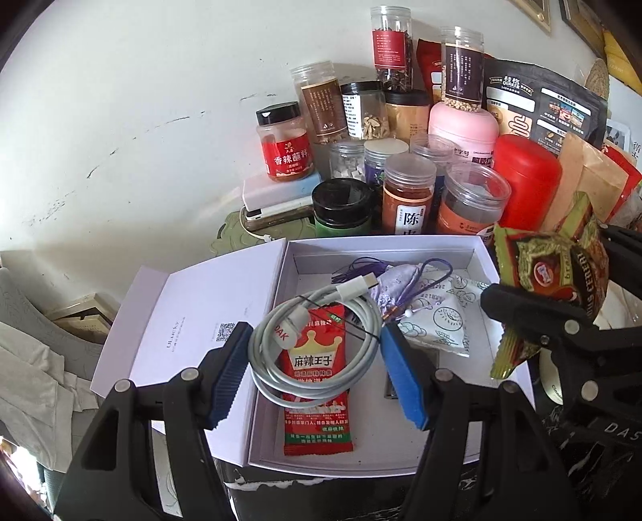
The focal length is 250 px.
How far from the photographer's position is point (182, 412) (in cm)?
5.4

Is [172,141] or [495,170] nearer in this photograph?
[495,170]

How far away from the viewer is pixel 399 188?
0.24 meters

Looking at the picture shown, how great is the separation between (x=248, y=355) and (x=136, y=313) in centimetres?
30.4

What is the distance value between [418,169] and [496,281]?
14.6 cm

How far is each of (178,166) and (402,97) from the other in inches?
14.29

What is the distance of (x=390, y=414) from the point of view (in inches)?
7.26

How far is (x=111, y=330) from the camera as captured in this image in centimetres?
25.5

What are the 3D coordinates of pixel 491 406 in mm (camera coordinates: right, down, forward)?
(58, 50, 56)

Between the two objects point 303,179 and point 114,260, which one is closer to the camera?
point 303,179

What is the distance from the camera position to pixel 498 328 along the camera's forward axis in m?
0.19

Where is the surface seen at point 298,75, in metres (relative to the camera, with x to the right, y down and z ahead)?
(-0.025, -0.239, 0.259)

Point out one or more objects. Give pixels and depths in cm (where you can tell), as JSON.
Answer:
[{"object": "coiled white charging cable", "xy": [316, 345]}, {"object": "white printed sachet", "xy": [441, 325], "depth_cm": 19.5}, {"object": "open white cardboard box", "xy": [479, 257], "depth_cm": 24.2}]

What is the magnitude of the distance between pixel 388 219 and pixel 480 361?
19.5 cm

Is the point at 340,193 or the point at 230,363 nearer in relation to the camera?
the point at 230,363

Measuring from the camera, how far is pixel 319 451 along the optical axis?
0.542 feet

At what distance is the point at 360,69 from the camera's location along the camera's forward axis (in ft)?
0.97

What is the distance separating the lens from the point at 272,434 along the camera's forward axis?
170 mm
